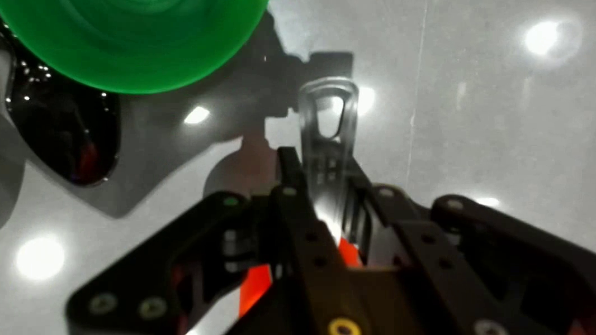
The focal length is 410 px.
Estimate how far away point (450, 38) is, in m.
0.246
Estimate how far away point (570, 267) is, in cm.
9.5
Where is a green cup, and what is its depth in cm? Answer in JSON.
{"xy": [133, 7], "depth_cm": 21.2}
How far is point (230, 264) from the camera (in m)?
0.121
